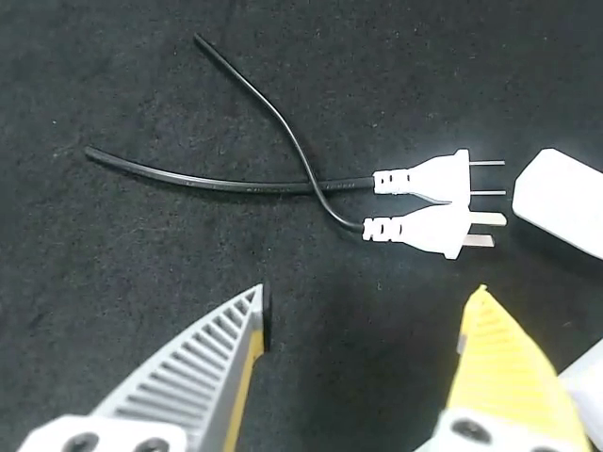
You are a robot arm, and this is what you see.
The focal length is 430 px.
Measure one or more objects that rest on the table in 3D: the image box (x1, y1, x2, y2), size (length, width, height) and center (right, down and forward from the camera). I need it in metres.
white power plug: [363, 203, 507, 259]; [0.057, 0.018, 0.020]; [0.053, 0.003, 0.171] m

